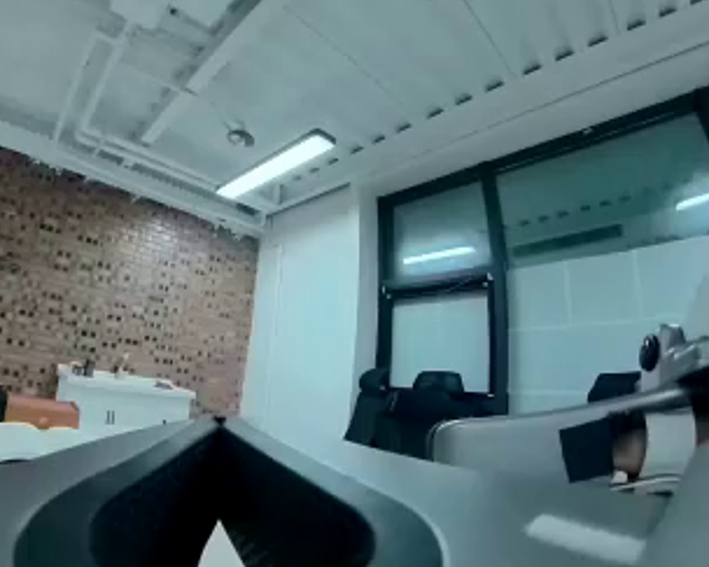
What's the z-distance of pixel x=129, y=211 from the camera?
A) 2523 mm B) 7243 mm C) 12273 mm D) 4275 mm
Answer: A) 2523 mm
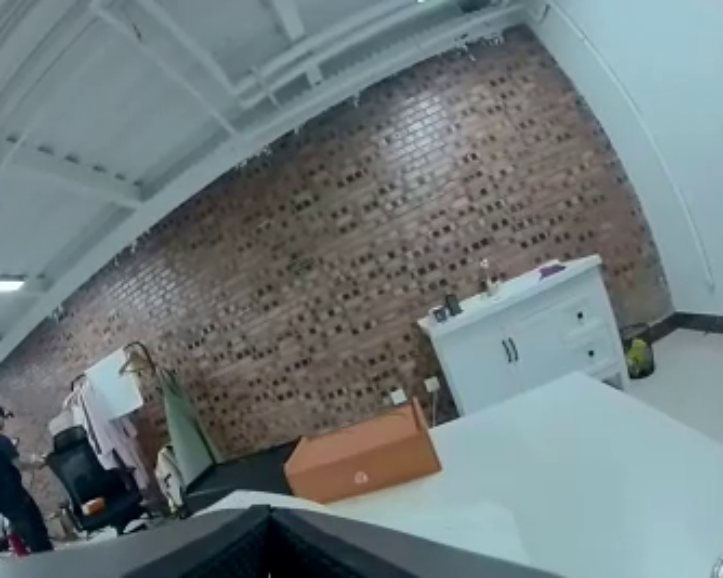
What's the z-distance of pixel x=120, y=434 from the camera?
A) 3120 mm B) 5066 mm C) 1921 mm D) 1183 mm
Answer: C) 1921 mm
